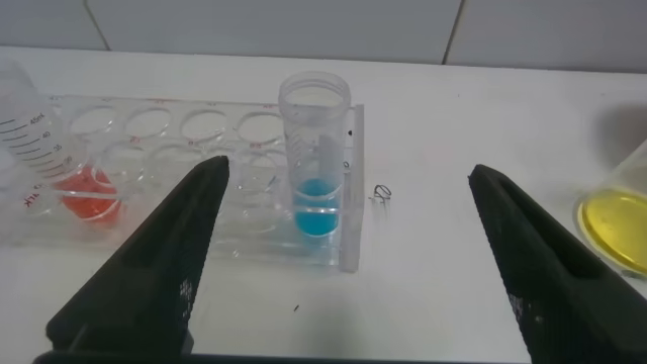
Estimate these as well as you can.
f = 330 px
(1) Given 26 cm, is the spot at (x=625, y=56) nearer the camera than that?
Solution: no
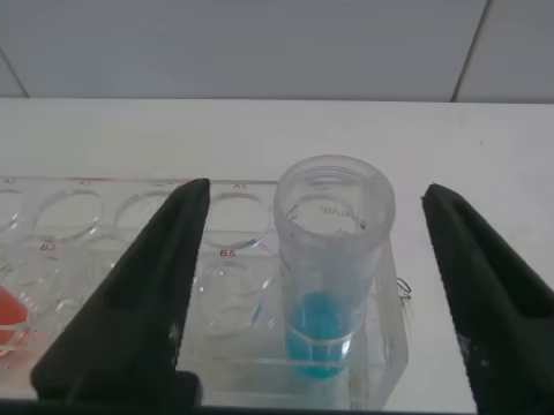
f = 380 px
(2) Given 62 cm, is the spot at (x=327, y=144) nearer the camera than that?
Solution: yes
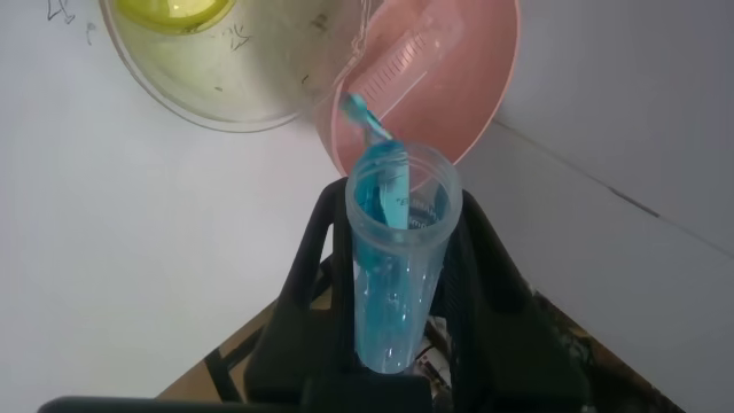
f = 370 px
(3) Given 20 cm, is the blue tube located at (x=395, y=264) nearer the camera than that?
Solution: yes
